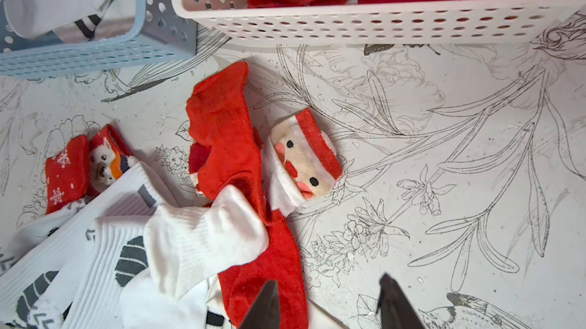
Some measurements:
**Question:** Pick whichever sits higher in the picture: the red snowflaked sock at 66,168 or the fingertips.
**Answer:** The red snowflaked sock at 66,168 is higher in the picture.

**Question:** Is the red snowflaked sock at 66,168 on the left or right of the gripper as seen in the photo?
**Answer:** Looks like left.

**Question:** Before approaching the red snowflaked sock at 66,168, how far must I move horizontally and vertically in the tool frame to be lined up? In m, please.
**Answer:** It's 0.291 metres to the left and 0.099 metres down.

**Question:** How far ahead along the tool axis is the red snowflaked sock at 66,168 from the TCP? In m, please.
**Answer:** Approximately 0.213 metres.

